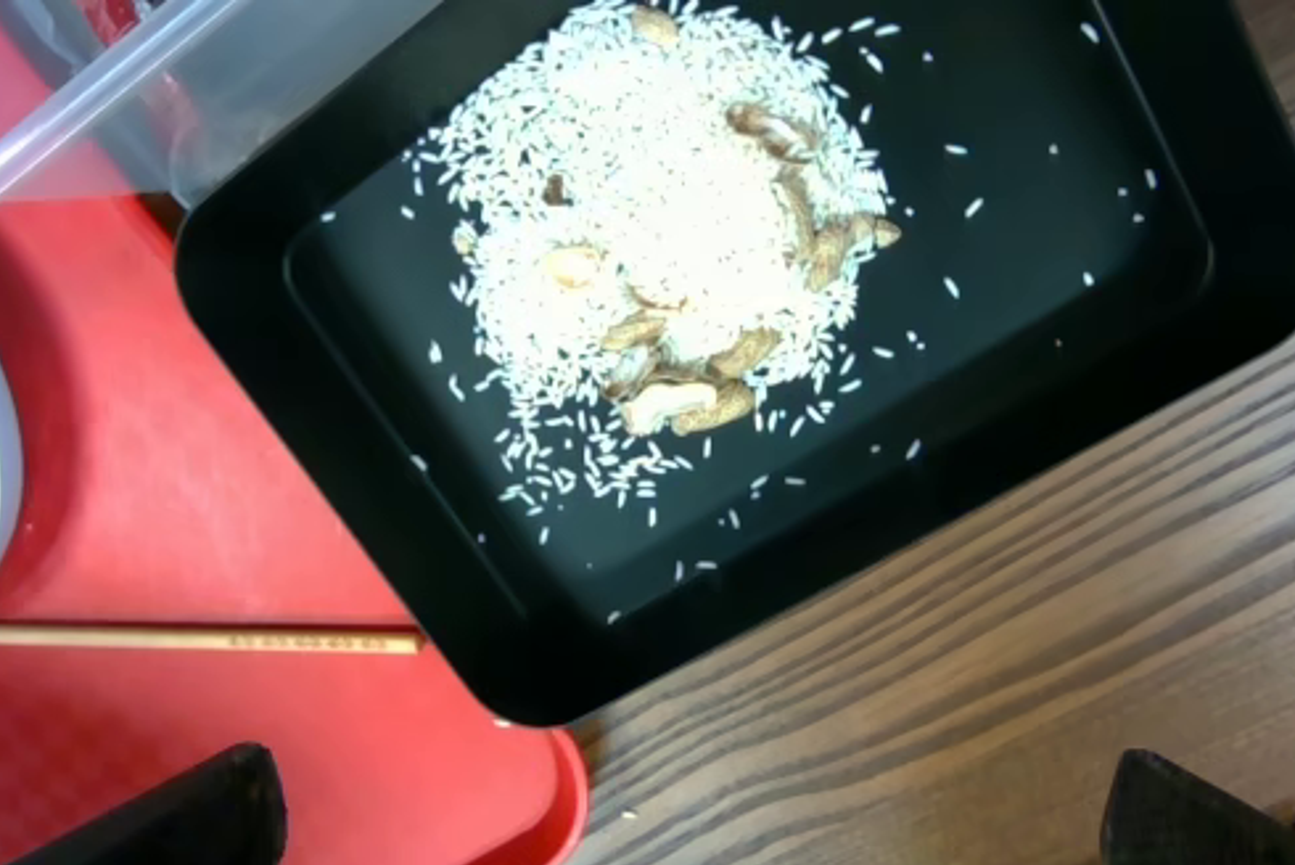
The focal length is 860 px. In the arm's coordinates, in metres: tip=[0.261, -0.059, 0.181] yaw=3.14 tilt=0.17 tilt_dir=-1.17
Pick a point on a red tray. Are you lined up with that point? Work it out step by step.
Red tray: pixel (17, 739)
Spot straight below the gripper: (736, 428)
Error right in the image ≈ -0.289 m
Error up in the image ≈ -0.136 m
Image right, in the arm's axes = (cos(yaw), sin(yaw)) = (cos(3.14), sin(3.14)) = (-1.000, 0.002)
Image up, in the arm's axes = (-sin(yaw), cos(yaw)) = (-0.002, -1.000)
Move = error right × image right + error up × image up = -0.289 × (-1.000, 0.002) + (-0.136) × (-0.002, -1.000) = (0.289, 0.135) m
Goal = tip + move = (0.261, -0.059) + (0.289, 0.135) = (0.550, 0.076) m
Length of the move = √(0.289² + 0.135²) = 0.319 m
Lined up (within 0.02 m)? 0.319 ≥ 0.02, so no
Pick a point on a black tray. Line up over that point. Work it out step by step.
Black tray: pixel (1055, 358)
Spot straight below the gripper: (736, 428)
Error right in the image ≈ 0.097 m
Error up in the image ≈ 0.024 m
Image right, in the arm's axes = (cos(yaw), sin(yaw)) = (cos(3.14), sin(3.14)) = (-1.000, 0.002)
Image up, in the arm's axes = (-sin(yaw), cos(yaw)) = (-0.002, -1.000)
Move = error right × image right + error up × image up = 0.097 × (-1.000, 0.002) + 0.024 × (-0.002, -1.000) = (-0.097, -0.024) m
Goal = tip + move = (0.261, -0.059) + (-0.097, -0.024) = (0.164, -0.083) m
Length of the move = √((-0.097)² + (-0.024)²) = 0.100 m
Lined up before the move (within 0.02 m)? 0.100 ≥ 0.02, so no
